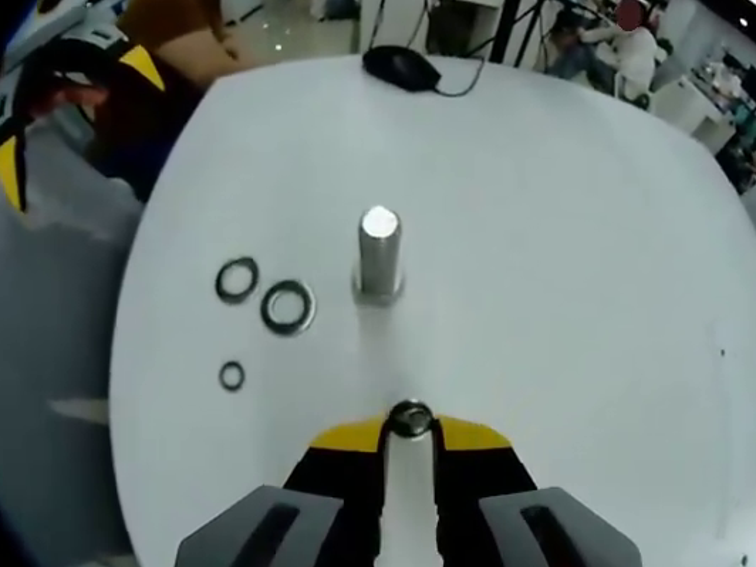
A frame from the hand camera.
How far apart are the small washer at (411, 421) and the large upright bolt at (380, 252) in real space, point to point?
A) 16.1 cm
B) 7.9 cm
B
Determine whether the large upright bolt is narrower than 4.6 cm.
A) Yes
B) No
A
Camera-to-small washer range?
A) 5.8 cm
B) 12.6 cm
B
